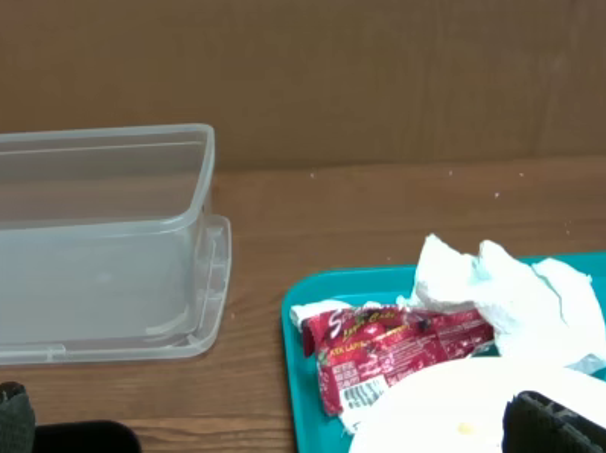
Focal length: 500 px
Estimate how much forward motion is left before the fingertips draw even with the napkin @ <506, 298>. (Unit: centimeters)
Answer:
19.7
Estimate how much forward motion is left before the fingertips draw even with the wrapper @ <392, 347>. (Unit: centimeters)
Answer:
16.8
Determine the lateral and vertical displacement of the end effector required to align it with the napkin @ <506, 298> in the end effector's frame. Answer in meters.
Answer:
right by 0.151, then down by 0.103
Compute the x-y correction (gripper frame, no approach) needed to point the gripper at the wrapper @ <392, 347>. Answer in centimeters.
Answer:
right by 7.3, then down by 12.0
